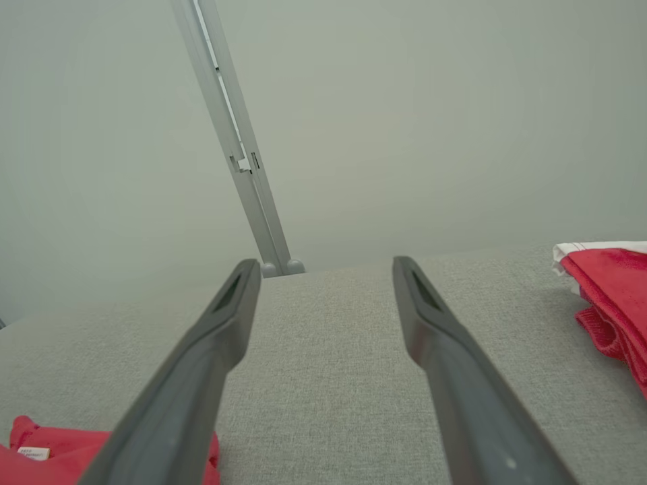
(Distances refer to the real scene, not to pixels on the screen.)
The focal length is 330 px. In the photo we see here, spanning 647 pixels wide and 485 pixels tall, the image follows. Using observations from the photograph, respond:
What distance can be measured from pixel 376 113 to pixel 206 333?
0.631 meters

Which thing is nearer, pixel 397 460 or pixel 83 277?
pixel 397 460

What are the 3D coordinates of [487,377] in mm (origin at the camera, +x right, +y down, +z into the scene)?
(34, 28, 70)

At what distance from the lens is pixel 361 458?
222 mm

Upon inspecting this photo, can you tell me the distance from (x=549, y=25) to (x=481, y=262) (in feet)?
1.445

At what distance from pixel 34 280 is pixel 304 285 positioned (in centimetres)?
98.7

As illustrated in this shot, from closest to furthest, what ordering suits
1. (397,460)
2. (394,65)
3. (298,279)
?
(397,460) → (298,279) → (394,65)

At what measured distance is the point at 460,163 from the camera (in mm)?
655

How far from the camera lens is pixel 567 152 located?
2.031 feet

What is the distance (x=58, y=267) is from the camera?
3.014 ft

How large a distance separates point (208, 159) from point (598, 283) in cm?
69.3

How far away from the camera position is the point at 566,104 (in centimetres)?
58.5

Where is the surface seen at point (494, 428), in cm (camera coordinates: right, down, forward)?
(3.1, 3.4, 6.1)

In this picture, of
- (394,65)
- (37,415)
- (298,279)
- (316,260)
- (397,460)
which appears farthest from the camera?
(316,260)

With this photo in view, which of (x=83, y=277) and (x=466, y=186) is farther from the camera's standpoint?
(x=83, y=277)

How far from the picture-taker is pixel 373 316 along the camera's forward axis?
347mm

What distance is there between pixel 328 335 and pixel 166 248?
0.655 meters

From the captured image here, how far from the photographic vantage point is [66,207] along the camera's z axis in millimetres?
827

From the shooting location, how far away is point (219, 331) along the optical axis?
7.9 cm

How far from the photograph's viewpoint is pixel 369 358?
297 millimetres

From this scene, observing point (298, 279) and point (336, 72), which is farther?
point (336, 72)

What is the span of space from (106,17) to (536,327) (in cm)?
86.7

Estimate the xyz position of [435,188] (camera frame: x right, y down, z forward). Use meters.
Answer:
(0.226, -0.109, 0.683)
